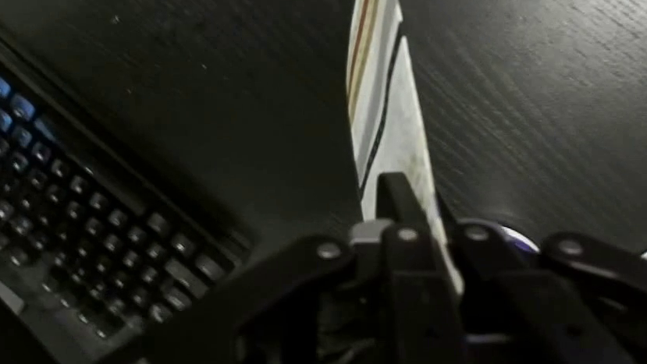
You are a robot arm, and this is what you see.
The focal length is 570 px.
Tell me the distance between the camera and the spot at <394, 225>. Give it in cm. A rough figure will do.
14 centimetres.
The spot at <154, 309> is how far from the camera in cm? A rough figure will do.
45 centimetres.
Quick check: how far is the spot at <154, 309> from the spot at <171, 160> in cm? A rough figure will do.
12 centimetres.
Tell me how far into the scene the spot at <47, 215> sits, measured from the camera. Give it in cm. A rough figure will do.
45 centimetres.
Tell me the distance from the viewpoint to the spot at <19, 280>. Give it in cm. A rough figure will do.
48 centimetres.
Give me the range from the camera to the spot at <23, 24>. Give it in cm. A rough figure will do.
43 centimetres.
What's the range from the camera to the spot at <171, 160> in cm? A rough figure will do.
45 centimetres.
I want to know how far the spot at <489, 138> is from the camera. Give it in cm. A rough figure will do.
40 centimetres.
